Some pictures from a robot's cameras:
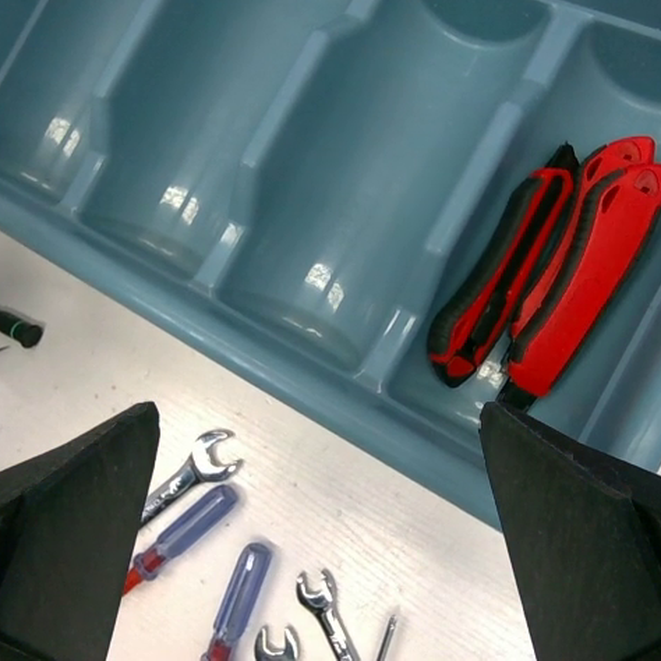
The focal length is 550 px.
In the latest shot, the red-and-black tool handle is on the right.
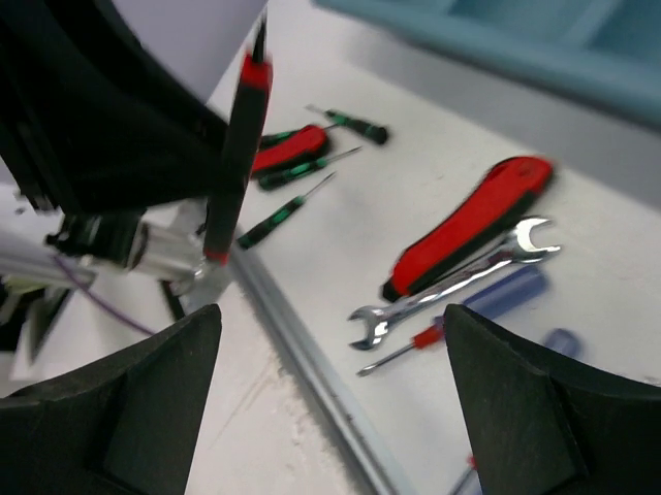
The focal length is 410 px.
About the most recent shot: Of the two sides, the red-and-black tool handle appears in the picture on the right.
